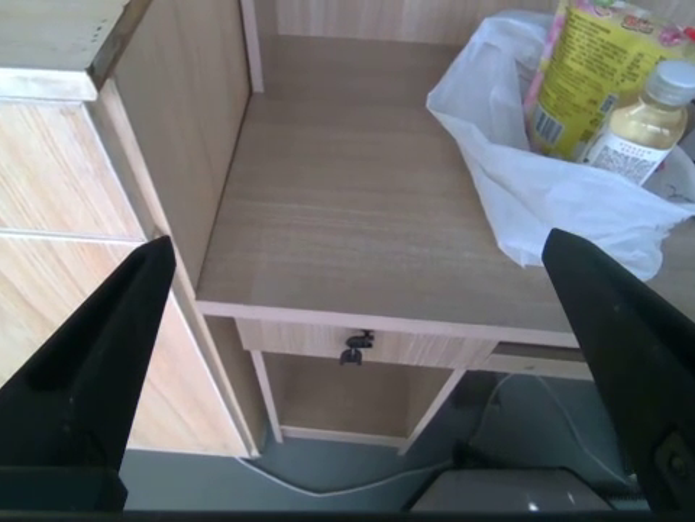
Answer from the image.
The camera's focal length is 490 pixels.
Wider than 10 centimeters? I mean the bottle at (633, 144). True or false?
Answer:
False.
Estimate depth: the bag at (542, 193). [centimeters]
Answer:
I'd say 44.7 centimeters.
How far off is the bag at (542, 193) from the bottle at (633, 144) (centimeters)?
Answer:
Roughly 8.2 centimeters in a straight line.
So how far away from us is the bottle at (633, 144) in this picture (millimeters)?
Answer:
The camera is 420 millimeters from the bottle at (633, 144).
